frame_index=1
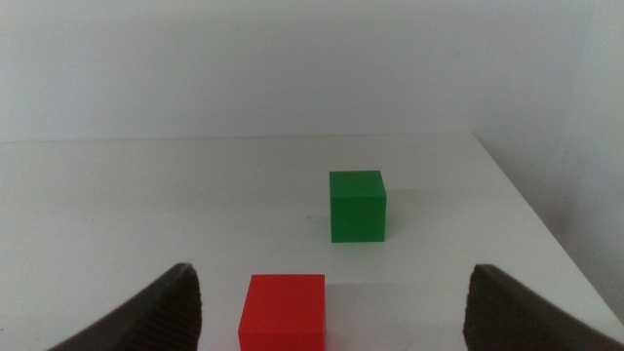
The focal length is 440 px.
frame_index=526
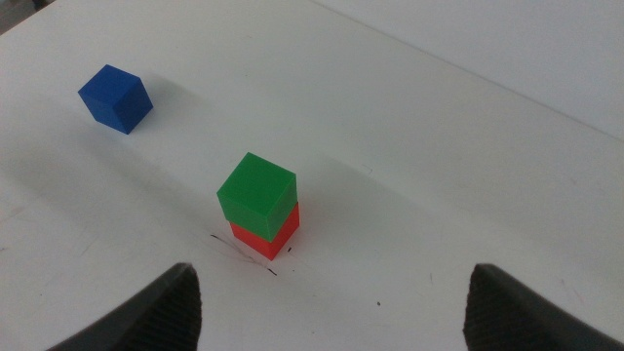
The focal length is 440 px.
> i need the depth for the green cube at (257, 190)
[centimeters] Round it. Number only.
38
